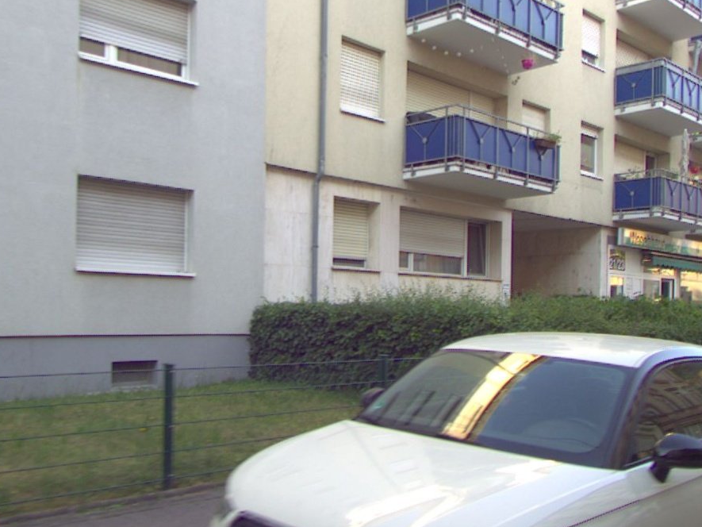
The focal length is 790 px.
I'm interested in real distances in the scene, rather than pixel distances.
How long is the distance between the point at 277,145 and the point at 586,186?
1071 cm

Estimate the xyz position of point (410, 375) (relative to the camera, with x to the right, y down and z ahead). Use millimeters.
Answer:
(320, 596, 4369)

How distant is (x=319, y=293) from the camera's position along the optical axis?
14.1 m

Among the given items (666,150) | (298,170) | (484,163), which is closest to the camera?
(298,170)

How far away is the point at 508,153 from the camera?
16.2 m

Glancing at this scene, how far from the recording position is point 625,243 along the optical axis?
75.2 feet

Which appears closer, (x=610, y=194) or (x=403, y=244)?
(x=403, y=244)

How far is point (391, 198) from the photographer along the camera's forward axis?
1564cm

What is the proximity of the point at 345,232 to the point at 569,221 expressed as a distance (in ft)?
29.2

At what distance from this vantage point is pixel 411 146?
1571cm

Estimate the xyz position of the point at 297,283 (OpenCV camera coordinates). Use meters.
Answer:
(-0.95, 0.34, 13.73)

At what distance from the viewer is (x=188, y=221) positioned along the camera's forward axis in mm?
12031

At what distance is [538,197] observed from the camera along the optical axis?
63.7 feet

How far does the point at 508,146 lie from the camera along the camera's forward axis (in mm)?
16164

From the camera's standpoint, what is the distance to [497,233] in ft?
61.3

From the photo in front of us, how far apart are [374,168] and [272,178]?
99.2 inches

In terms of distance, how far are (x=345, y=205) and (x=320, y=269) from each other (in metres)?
1.59

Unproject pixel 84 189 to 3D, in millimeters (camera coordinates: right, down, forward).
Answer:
(-3741, -1015, 10746)

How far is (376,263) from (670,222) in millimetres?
12067

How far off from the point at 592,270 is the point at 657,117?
465cm

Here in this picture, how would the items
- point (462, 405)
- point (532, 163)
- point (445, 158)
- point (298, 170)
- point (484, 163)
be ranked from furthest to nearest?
point (484, 163) > point (532, 163) > point (445, 158) > point (298, 170) > point (462, 405)

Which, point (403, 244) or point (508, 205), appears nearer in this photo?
point (403, 244)

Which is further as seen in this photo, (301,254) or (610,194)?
(610,194)
